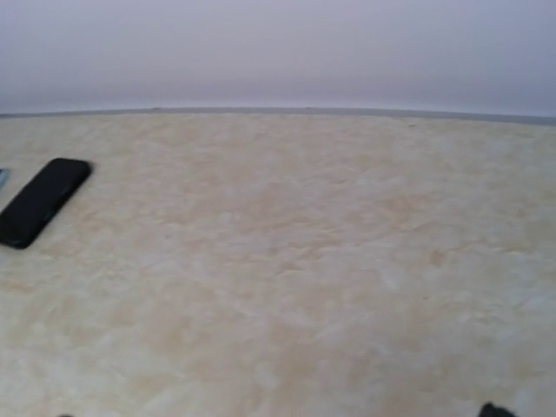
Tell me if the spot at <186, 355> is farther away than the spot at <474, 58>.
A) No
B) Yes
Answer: A
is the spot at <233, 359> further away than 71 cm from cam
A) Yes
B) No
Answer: B
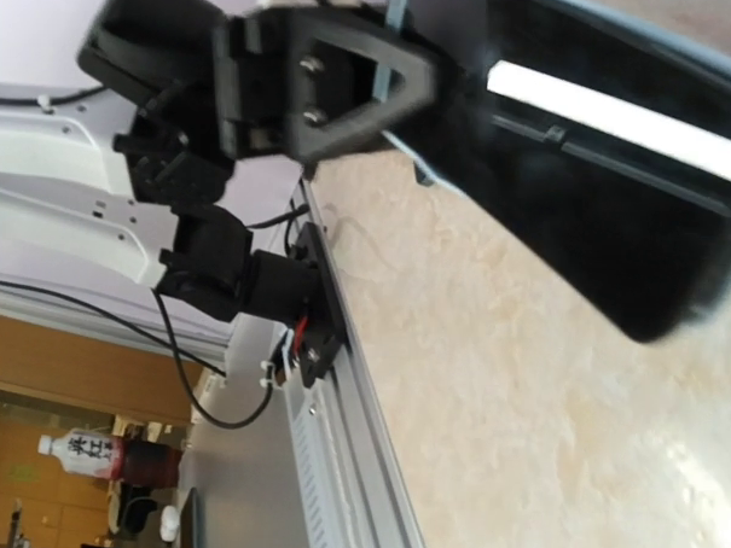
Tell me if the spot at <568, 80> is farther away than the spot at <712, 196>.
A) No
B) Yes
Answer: B
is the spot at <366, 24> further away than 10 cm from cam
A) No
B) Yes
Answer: B
